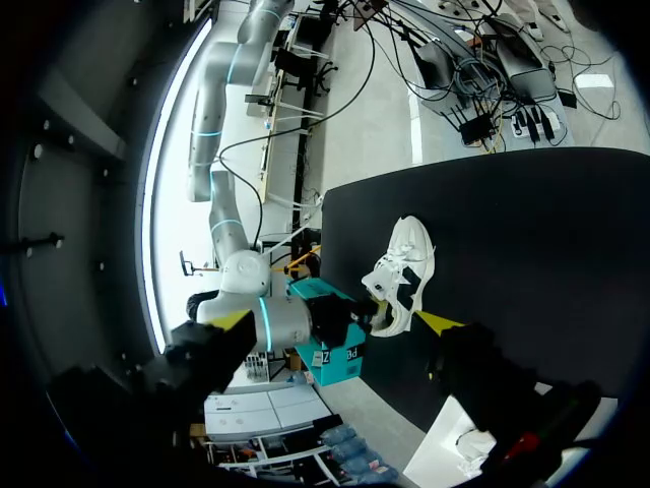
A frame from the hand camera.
> The standing shoe @ (x=403, y=272) — depth?
[A] 0.90 m [B] 0.43 m
B
> Which is nearer to us in this shot, pixel (x=394, y=323) or pixel (x=432, y=156)?
[A] pixel (x=432, y=156) [B] pixel (x=394, y=323)
B
> Need depth of pixel (x=167, y=112) from the camera.
[A] 2.06 m [B] 0.97 m
A
> What depth does the camera see pixel (x=399, y=146) at?
[A] 1.53 m [B] 2.74 m
A
> What is the Euclidean distance between pixel (x=399, y=146) and the standing shoe @ (x=403, y=272)?
[A] 11.00 m [B] 1.42 m [C] 5.57 m [D] 2.82 m
B
> depth from camera for pixel (x=414, y=222)
[A] 0.06 m [B] 0.43 m [C] 0.22 m [D] 0.11 m
B
> Work out how far pixel (x=342, y=60) is from pixel (x=414, y=222).
[A] 5.02 m [B] 2.02 m [C] 3.19 m
C
